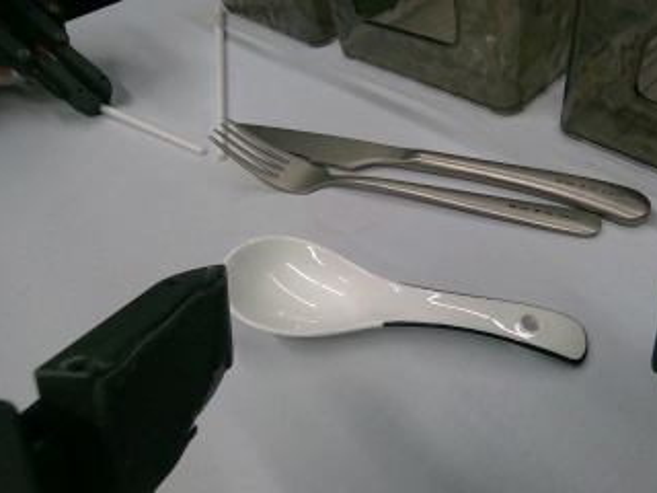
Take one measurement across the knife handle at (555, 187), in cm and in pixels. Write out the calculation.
Real size ≈ 10.7 cm
Opposite edges: (417, 152), (647, 211)
Apparent size = √((647 - 417)² + (211 - 152)²) = 237 px
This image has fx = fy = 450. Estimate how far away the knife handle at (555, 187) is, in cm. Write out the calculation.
Depth = focal length · real size / apparent size = 450 · 10.7 / 237 = 20.3 cm
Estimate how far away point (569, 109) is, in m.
0.214
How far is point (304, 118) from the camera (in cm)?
27.3
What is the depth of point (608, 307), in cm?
15.9
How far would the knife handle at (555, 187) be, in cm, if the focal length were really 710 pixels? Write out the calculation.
Depth = focal length · real size / apparent size = 710 · 10.7 / 237 = 32.1 cm
